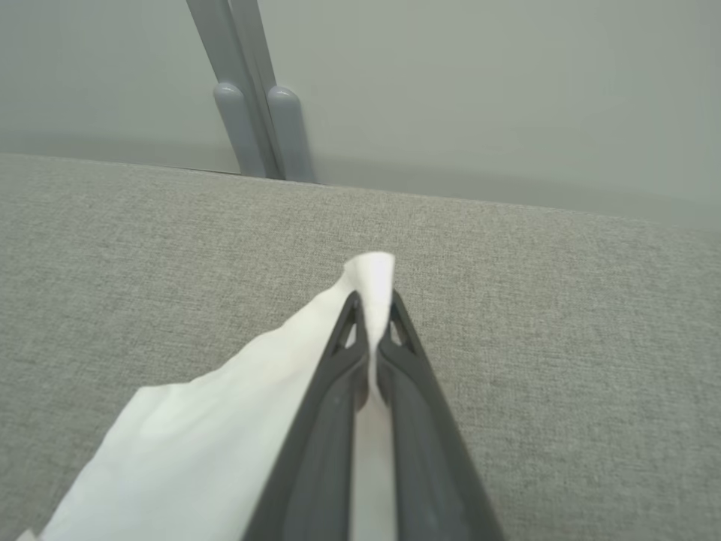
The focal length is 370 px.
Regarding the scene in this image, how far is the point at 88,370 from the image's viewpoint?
0.458 ft

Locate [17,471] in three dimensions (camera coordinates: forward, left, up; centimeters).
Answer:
(12.0, 11.6, -6.8)

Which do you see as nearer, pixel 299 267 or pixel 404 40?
pixel 299 267

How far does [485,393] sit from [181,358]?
0.400 ft

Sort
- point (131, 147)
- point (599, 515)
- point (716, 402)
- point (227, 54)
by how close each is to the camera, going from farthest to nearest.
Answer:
point (131, 147)
point (227, 54)
point (716, 402)
point (599, 515)

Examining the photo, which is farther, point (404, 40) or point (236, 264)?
point (404, 40)

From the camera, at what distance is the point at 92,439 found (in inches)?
4.84

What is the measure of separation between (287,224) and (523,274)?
0.396 feet

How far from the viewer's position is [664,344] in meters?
0.17

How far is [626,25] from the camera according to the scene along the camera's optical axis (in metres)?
0.28

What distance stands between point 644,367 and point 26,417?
0.24 m

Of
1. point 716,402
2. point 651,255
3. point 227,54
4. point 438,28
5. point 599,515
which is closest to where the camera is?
point 599,515

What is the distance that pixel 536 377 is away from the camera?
0.16 m

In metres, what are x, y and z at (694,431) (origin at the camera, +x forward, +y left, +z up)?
(0.147, -0.136, -0.066)

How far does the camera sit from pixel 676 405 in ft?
0.50

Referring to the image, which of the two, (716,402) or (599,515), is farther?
(716,402)

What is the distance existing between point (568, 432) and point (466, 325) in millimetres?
56

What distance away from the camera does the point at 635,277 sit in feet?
0.59

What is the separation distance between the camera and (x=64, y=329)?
15.0cm

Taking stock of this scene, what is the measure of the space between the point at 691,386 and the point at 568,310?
0.190 feet

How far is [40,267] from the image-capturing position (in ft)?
0.56

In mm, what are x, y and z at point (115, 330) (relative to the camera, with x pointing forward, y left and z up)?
(151, 101, -25)
